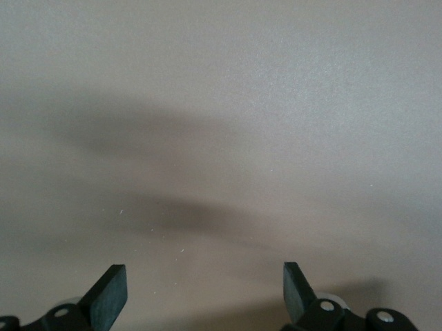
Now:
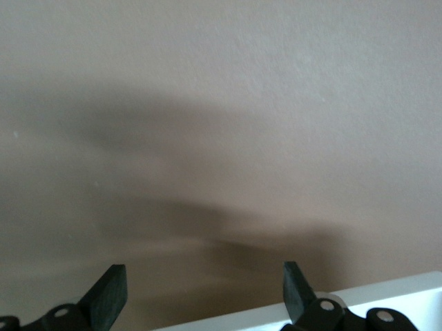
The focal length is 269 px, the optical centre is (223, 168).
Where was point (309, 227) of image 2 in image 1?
[355, 284]
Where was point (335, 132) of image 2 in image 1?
[380, 209]
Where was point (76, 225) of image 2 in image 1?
[161, 282]
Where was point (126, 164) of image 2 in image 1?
[208, 234]
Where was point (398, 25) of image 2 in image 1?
[430, 131]
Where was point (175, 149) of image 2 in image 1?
[250, 223]
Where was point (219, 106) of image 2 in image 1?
[288, 190]
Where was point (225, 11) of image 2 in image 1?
[298, 120]
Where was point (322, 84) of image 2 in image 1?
[370, 174]
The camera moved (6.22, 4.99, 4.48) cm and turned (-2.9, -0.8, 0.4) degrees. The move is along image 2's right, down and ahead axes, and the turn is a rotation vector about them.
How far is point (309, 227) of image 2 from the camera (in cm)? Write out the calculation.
Same point in image 1: (355, 284)
Lens distortion: small
Corrected for the turn = (355, 284) rotated by (2.9, 0.8, -0.4) degrees = (358, 268)
Shift in x = 358 - 309 = 49 px
Pixels from centre = 358 - 223 = 135 px
Depth = (focal length * move right - pixels from centre * move ahead) / shift = (269 * 6.22 - 135 * 4.48) / 49 = (1673.18 - 604.8) / 49 = 1068.38 / 49 = 21.8 cm
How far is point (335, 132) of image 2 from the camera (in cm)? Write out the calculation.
Same point in image 1: (380, 209)
Lens distortion: small
Corrected for the turn = (380, 209) rotated by (2.9, 0.8, -0.4) degrees = (384, 194)
Shift in y = 194 - 132 = 62 px
Pixels from centre = 194 - 168 = 26 px
Depth = (focal length * move down - pixels from centre * move ahead) / shift = (269 * 4.99 - 26 * 4.48) / 62 = (1342.31 - 116.48) / 62 = 1225.83 / 62 = 19.8 cm
